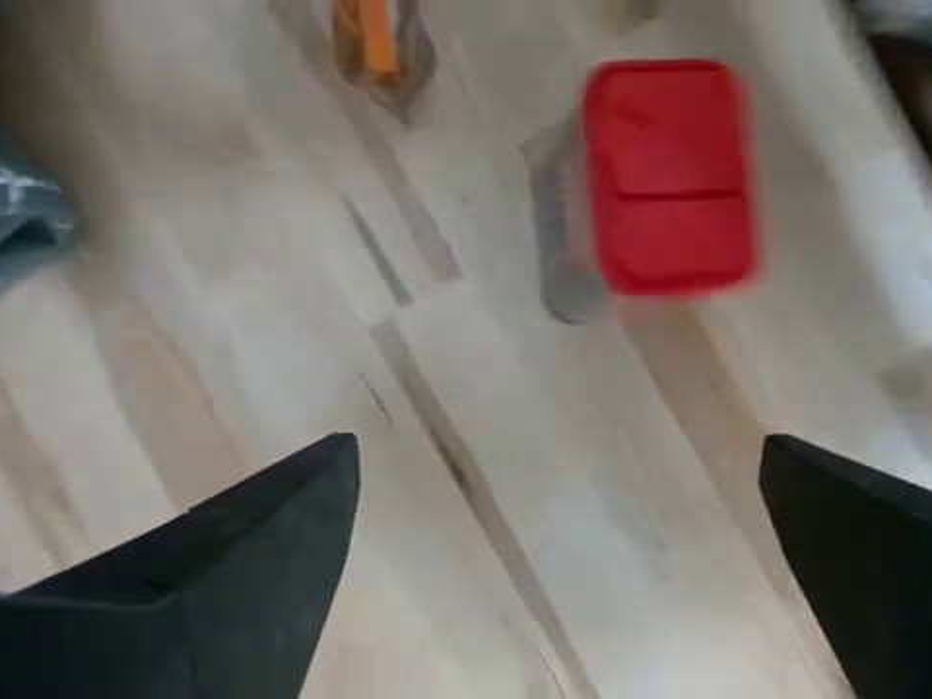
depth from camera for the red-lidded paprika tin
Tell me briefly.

Roughly 17 cm.

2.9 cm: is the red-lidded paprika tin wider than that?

Yes.

